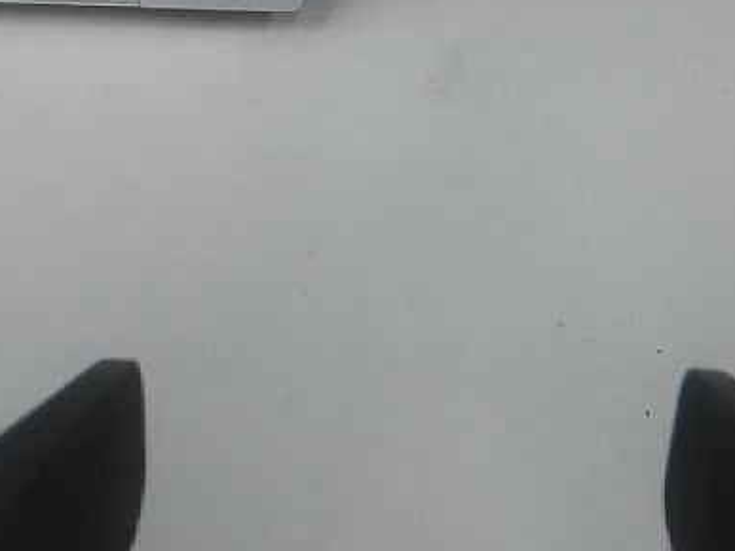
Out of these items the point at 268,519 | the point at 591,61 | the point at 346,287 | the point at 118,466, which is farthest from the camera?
the point at 591,61

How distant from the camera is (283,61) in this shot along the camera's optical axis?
52.0cm

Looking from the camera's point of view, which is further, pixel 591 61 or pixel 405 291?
pixel 591 61

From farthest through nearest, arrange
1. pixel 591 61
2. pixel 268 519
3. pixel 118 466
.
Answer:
pixel 591 61 > pixel 268 519 > pixel 118 466

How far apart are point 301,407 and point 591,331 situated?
5.00 inches

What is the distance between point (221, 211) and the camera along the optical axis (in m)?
0.46

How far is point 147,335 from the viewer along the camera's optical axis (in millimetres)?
425

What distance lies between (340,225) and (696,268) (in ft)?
0.54

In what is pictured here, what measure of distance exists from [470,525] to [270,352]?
0.367ft

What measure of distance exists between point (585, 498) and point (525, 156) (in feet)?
0.57

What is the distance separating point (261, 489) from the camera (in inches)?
15.00

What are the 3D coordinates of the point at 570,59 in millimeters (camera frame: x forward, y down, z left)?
(504, -117, -111)

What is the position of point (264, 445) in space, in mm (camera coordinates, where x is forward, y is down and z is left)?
(391, 67, 41)

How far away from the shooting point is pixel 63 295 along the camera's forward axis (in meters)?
0.44

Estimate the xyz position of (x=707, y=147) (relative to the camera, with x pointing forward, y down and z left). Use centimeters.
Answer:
(46.1, -6.3, -16.9)

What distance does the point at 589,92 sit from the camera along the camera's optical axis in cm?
48.9

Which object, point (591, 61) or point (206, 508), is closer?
point (206, 508)

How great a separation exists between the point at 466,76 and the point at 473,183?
0.08 meters

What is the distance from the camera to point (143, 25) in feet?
1.80

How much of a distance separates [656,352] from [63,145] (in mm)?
311

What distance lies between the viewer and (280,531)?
14.62 inches

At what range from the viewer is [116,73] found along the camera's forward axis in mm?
526
